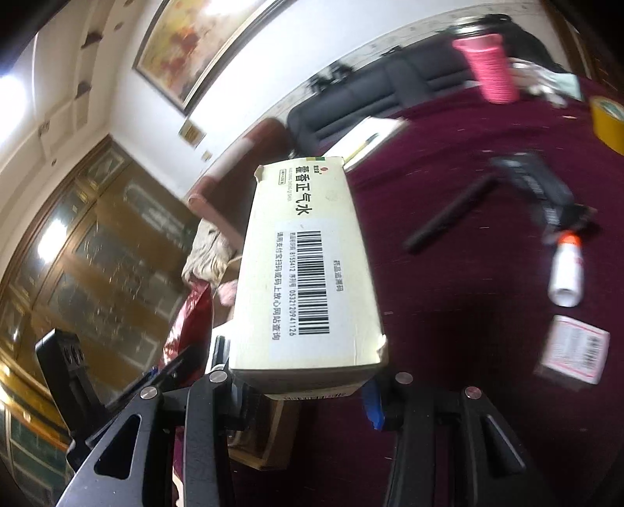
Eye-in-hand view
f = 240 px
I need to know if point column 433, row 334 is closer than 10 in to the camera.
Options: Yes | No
Yes
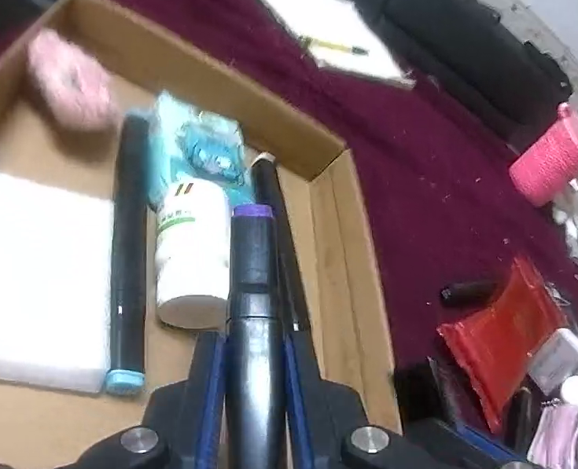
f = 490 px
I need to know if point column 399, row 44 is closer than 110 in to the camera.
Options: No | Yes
Yes
